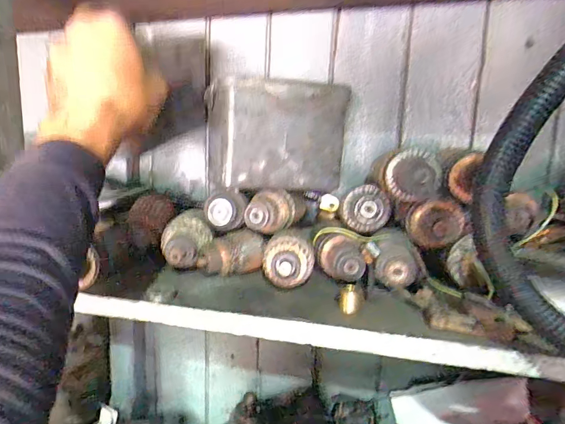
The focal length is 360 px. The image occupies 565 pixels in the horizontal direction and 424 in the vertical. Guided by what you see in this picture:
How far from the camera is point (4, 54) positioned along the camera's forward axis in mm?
290

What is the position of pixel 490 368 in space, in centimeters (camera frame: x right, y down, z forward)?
(14.2, 10.9, 27.8)

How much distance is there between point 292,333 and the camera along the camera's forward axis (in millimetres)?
293

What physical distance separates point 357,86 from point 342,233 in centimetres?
23.4

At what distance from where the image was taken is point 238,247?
0.377 meters

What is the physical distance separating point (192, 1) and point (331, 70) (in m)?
0.223

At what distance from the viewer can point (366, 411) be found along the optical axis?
0.563 m

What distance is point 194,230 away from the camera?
15.15 inches

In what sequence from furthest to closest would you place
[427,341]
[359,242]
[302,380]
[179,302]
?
1. [302,380]
2. [359,242]
3. [179,302]
4. [427,341]

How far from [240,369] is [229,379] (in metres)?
0.029

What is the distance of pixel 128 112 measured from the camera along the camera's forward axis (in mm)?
236

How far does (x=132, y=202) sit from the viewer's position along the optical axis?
399 mm

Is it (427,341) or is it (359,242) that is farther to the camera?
(359,242)

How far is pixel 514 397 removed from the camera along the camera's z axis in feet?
1.886

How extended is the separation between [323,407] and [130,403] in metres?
0.304

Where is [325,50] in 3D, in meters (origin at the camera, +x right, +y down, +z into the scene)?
(0.056, -0.221, 0.505)

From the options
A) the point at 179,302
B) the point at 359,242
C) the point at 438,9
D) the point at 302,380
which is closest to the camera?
the point at 179,302

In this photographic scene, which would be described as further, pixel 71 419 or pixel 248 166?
pixel 71 419

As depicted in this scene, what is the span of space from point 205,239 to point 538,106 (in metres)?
0.294

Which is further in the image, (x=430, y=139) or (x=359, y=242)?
(x=430, y=139)

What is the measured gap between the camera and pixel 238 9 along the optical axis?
1.657 ft

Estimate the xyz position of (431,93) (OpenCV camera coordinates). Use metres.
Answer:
(0.192, -0.156, 0.508)

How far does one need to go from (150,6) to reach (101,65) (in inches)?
13.36
